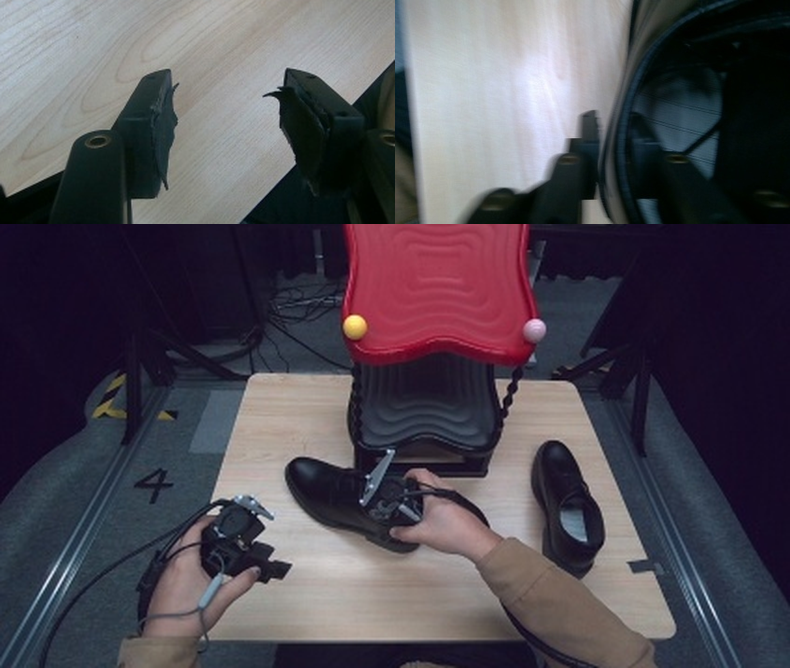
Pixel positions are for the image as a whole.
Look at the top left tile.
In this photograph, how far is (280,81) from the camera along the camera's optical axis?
21.2cm

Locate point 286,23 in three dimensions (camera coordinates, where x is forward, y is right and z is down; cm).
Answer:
(21.3, 6.8, -6.8)

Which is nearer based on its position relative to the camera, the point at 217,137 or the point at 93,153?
the point at 93,153

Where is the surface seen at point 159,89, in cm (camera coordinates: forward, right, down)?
(9.7, -1.3, -0.8)

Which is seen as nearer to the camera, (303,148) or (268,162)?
(303,148)

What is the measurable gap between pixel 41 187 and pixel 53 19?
15.0 centimetres

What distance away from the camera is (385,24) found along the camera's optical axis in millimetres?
227

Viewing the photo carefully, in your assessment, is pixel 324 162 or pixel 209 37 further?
pixel 209 37

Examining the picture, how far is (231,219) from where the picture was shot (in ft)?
0.669

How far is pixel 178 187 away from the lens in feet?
0.651

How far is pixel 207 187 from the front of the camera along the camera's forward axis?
0.202 m

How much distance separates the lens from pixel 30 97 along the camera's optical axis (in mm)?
185

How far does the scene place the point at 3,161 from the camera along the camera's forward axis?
7.15 inches

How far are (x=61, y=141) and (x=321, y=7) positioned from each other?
213mm

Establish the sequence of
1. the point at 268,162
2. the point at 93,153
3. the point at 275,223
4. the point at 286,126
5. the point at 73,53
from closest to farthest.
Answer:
the point at 93,153, the point at 286,126, the point at 73,53, the point at 268,162, the point at 275,223

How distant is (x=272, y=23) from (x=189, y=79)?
0.077 metres

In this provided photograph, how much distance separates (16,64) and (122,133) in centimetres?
14.4

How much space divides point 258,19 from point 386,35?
0.111 metres

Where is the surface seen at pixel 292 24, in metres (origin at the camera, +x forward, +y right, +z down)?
(0.214, 0.073, -0.067)

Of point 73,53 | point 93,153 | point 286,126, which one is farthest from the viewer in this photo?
point 73,53

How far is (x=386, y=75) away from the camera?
0.284 meters

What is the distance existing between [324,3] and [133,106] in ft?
0.646

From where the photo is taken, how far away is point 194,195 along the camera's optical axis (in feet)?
0.656
